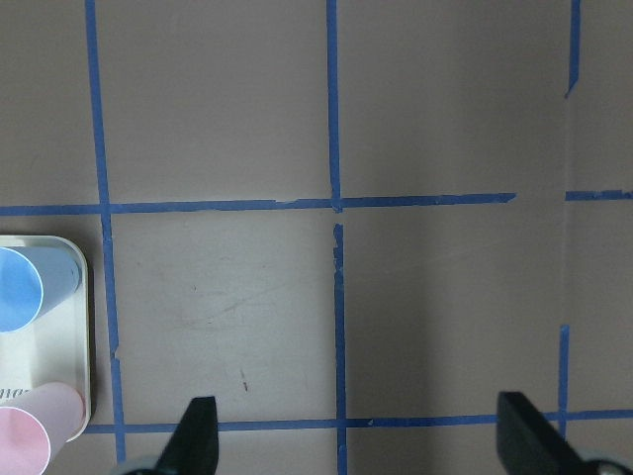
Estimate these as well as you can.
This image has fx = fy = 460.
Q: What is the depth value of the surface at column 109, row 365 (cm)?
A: 49 centimeters
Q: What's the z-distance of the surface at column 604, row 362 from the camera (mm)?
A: 494 millimeters
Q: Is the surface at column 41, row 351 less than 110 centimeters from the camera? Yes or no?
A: Yes
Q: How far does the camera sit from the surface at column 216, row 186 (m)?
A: 0.47 meters
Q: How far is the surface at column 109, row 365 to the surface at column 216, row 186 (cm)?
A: 23 centimeters
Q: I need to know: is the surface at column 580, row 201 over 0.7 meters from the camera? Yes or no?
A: No
